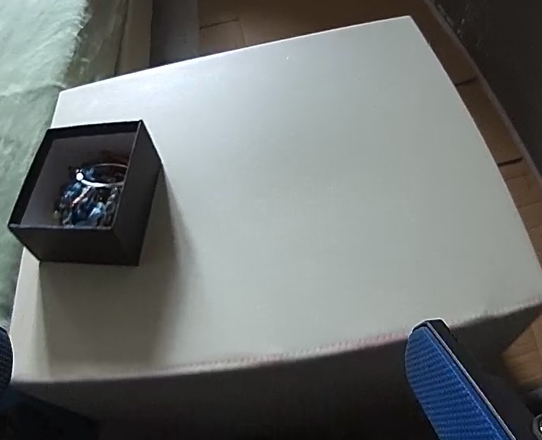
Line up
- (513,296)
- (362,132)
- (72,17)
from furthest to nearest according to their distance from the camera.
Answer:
1. (72,17)
2. (362,132)
3. (513,296)

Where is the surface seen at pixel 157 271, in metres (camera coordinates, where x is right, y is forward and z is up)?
(-0.092, 0.377, -0.043)

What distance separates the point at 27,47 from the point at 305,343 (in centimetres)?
60.5

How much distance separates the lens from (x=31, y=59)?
59.9 cm

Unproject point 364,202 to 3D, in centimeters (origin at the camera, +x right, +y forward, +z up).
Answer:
(7.8, 38.6, 1.4)

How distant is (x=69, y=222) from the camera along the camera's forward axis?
386 mm

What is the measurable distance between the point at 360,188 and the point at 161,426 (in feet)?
1.160

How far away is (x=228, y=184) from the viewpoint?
41.8cm

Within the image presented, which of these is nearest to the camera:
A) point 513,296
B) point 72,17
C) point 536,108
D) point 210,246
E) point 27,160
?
point 513,296

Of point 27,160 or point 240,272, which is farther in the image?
point 27,160

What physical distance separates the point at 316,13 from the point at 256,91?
3.058 feet

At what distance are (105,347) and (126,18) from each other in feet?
2.735

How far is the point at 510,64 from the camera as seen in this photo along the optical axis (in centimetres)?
89.7

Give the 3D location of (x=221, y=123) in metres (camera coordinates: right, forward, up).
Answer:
(-0.048, 0.460, 0.095)

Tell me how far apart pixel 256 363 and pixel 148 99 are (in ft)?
1.045

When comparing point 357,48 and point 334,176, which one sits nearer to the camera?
point 334,176

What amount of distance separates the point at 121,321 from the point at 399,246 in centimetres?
22.5

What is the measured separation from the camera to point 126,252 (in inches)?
14.28

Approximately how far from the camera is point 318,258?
365 mm

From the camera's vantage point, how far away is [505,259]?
332mm

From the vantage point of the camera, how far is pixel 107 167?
1.362 feet

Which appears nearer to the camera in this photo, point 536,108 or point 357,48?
point 357,48

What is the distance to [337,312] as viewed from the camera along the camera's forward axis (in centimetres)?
33.6
